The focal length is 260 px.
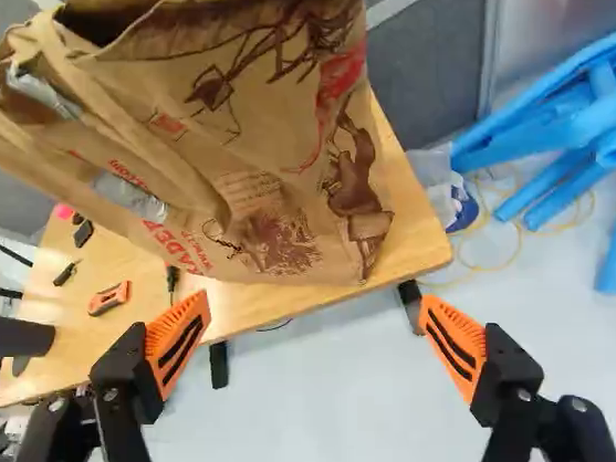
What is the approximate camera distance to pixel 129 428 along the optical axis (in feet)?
0.297

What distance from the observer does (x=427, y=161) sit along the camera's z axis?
76.1cm

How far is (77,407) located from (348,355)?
3.124ft

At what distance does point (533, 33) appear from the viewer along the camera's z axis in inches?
29.77

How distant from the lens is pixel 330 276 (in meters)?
0.305

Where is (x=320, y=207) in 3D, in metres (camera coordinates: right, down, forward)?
(0.012, -0.023, 0.261)

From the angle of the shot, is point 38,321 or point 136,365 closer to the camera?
point 136,365

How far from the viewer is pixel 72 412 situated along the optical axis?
0.099m

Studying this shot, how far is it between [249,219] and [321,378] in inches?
34.59

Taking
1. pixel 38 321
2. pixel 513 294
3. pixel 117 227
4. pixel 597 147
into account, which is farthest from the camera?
pixel 513 294

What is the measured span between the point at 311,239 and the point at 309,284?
0.075m

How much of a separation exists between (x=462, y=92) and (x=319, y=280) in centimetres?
89.4

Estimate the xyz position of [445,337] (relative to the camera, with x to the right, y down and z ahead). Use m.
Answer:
(0.077, 0.060, 0.142)

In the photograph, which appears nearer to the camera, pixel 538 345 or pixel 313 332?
pixel 538 345

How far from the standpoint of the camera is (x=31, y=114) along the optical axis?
182 millimetres

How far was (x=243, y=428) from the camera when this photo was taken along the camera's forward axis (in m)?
0.992

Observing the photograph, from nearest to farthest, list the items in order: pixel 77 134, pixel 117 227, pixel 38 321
pixel 77 134 < pixel 117 227 < pixel 38 321

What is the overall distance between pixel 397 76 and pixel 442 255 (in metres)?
0.696

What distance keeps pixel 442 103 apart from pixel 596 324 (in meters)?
0.797

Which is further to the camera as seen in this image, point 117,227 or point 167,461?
point 167,461

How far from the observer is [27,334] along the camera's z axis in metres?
0.537

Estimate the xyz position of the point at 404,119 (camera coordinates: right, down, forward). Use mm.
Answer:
(330, -380, 912)

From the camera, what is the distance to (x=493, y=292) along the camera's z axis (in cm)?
82.6
